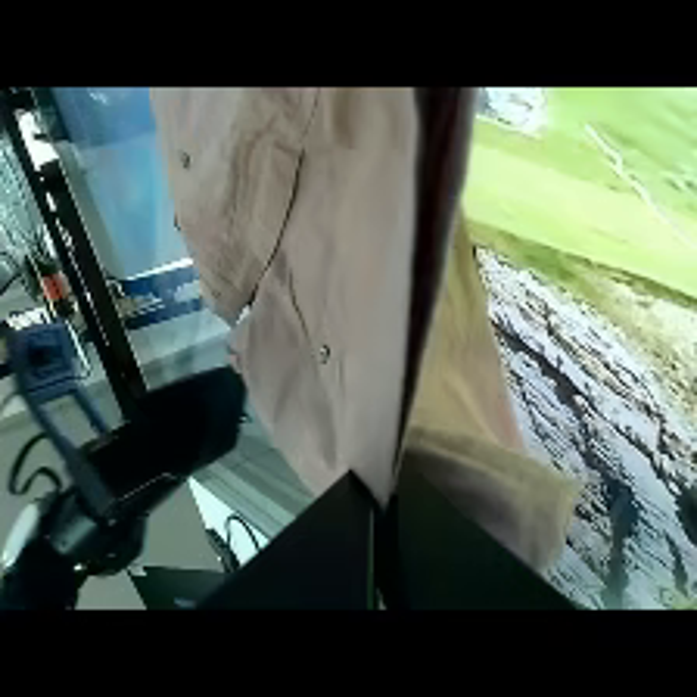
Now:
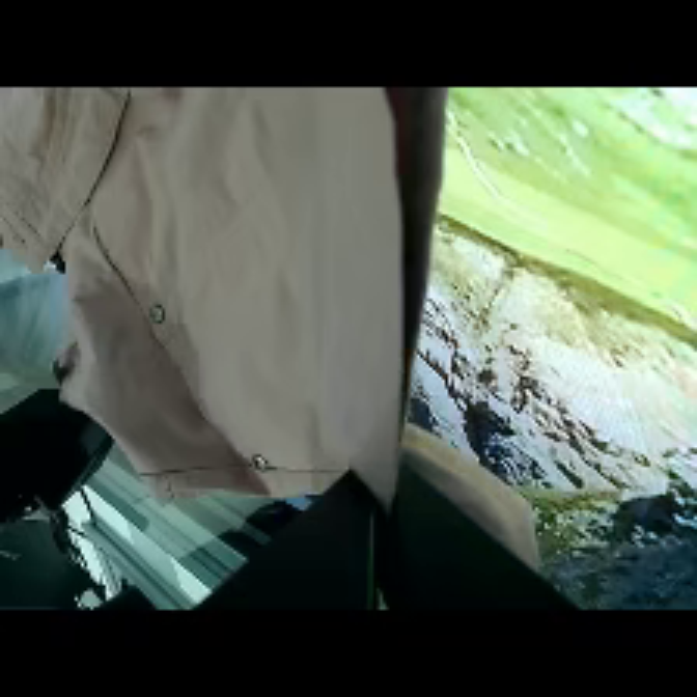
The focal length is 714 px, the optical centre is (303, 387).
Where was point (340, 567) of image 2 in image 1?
on the gripper
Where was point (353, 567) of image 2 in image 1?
on the gripper
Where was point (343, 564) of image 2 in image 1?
on the gripper
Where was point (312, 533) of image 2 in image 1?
on the gripper
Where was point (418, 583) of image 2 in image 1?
on the gripper
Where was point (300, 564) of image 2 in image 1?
on the gripper
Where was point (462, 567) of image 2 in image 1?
on the gripper
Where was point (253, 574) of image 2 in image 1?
on the gripper
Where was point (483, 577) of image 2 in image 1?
on the gripper
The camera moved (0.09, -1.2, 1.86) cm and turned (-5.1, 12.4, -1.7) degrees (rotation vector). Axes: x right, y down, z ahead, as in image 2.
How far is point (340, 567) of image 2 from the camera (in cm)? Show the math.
Match in image 1: it moves with the camera, so can't triangulate
Estimated depth ≈ 10.9 cm
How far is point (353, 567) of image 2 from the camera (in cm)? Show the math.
Match in image 1: it moves with the camera, so can't triangulate
Estimated depth ≈ 11.0 cm
